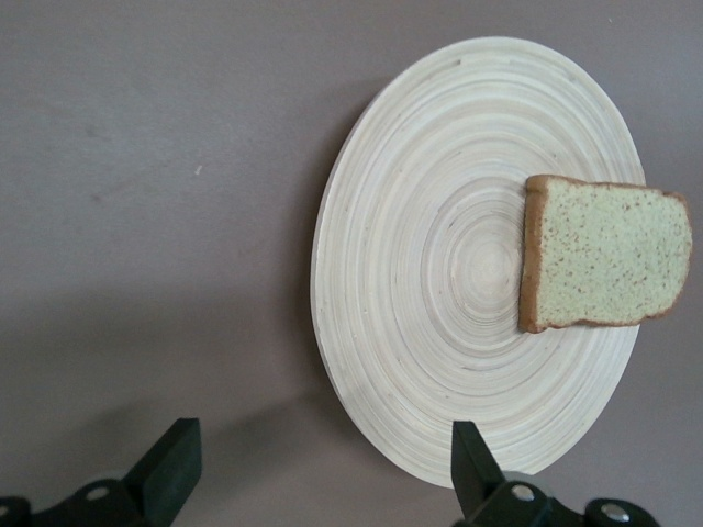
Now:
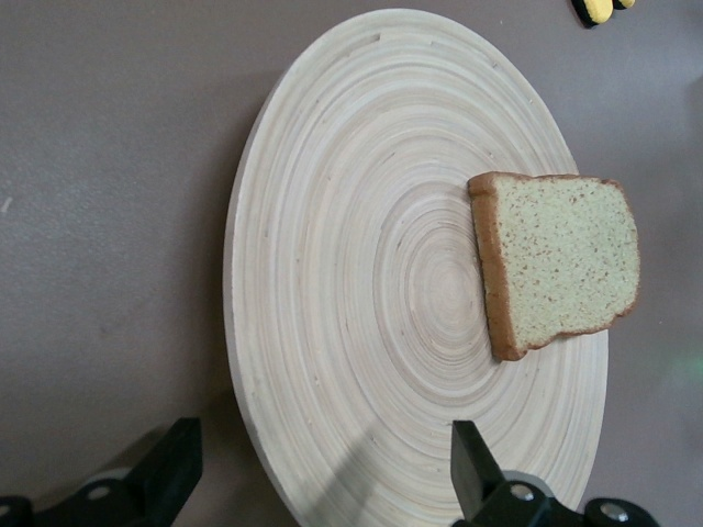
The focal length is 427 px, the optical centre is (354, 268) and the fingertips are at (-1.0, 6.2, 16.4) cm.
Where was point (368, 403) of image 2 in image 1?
[400, 335]
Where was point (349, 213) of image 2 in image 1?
[413, 197]
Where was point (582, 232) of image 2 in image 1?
[628, 237]
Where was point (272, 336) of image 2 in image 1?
[339, 276]
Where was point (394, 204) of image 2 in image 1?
[453, 193]
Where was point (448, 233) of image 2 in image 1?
[498, 220]
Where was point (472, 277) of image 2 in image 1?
[514, 259]
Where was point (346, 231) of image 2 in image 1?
[408, 210]
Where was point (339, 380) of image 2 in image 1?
[382, 315]
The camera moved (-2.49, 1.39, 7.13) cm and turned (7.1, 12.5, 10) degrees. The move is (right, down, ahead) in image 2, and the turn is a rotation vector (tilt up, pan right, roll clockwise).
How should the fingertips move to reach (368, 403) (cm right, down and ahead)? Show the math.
Same point in image 1: (400, 335)
Lens distortion: small
Without the rotation = (400, 335) rotated by (-7.1, -12.5, -10) degrees = (323, 389)
Parallax in x = 323 - 368 = -45 px
Pixels from centre = 323 - 354 = -31 px
Depth = (focal length * move right - pixels from centre * move ahead) / parallax = (427 * (-2.49) - (-31) * 7.13) / (-45) = (-1063.23 - (-221.03)) / (-45) = -842.2 / (-45) = 18.7 cm
Right of the camera = (x - centre x) * depth / focal length = (368 - 354) * 18.7 / 427 = 0.6 cm
Down from the camera = (y - centre y) * depth / focal length = (403 - 268) * 18.7 / 427 = 5.9 cm
Offset = (right, down, depth) - fingertips = (0.6, 5.9, 18.7) - (-1.0, 6.2, 16.4) = (1.6, -0.3, 2.3) cm
Between the fingers? no
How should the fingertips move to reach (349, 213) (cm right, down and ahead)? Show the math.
Same point in image 1: (413, 197)
Lens distortion: small
Without the rotation = (413, 197) rotated by (-7.1, -12.5, -10) degrees = (311, 250)
Parallax in x = 311 - 349 = -38 px
Pixels from centre = 311 - 354 = -43 px
Depth = (focal length * move right - pixels from centre * move ahead) / parallax = (427 * (-2.49) - (-43) * 7.13) / (-38) = (-1063.23 - (-306.59)) / (-38) = -756.64 / (-38) = 19.9 cm
Right of the camera = (x - centre x) * depth / focal length = (349 - 354) * 19.9 / 427 = -0.2 cm
Down from the camera = (y - centre y) * depth / focal length = (213 - 268) * 19.9 / 427 = -2.6 cm
Offset = (right, down, depth) - fingertips = (-0.2, -2.6, 19.9) - (-1.0, 6.2, 16.4) = (0.8, -8.8, 3.5) cm
Between the fingers? no
